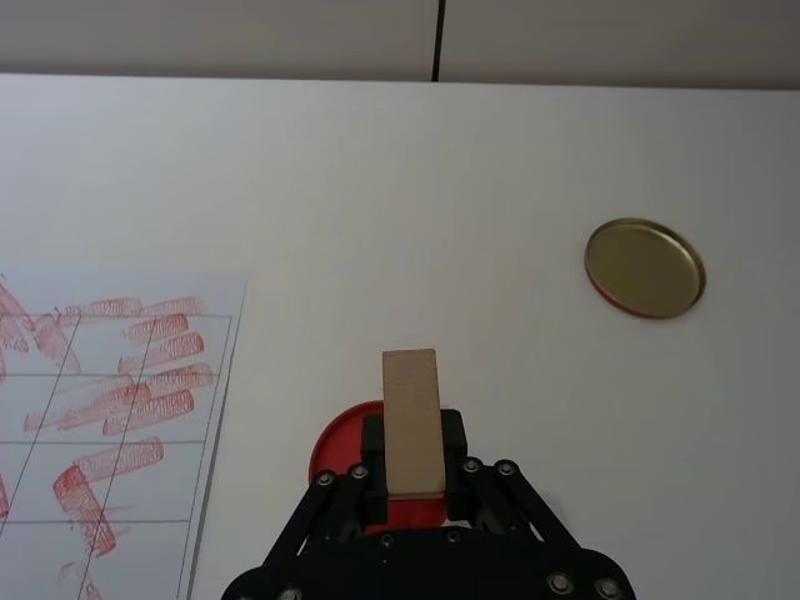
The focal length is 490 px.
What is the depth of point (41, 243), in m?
0.272
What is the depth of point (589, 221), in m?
0.294
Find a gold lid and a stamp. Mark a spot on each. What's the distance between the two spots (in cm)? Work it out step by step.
Gold lid: pixel (644, 266), depth ≈ 27.6 cm
Stamp: pixel (413, 421), depth ≈ 15.4 cm
Difference in the image plane ≈ 14.6 cm
Depth difference = 27.6 - 15.4 = 12.2 cm
Straight-line distance = sqrt(difference in the image plane^2 + depth difference^2) = sqrt(14.6^2 + 12.2^2) = 19.0 cm
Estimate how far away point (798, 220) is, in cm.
30.1
